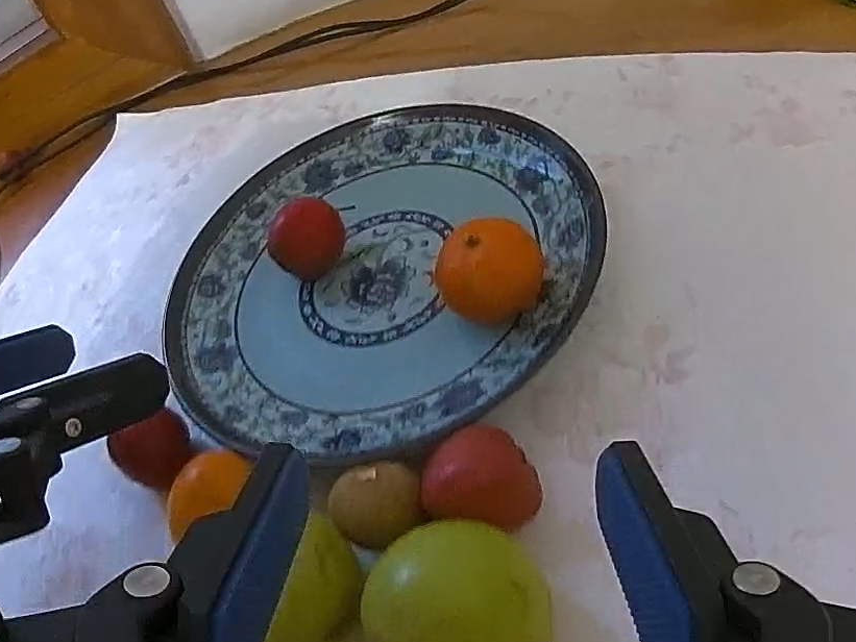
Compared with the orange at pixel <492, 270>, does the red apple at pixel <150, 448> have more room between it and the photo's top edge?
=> Yes
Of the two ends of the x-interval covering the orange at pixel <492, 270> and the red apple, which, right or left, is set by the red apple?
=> Left
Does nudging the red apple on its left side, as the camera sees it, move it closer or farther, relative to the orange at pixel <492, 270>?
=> Closer
